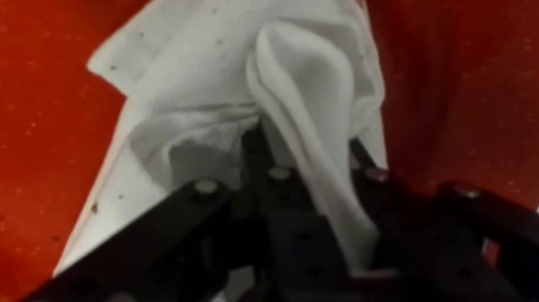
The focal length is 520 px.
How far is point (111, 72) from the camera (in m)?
0.18
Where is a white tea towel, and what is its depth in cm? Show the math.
Position in the image: (245, 46)
Opposite edges: (89, 64), (378, 61)
Apparent span = sqrt((378 - 89)^2 + (64 - 61)^2) = 289 px
True span ≈ 9.3 cm
Distance = focal length * true span / apparent span = 520 * 9.3 / 289 = 16.7 cm
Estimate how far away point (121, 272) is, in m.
0.09
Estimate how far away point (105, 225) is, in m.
0.16
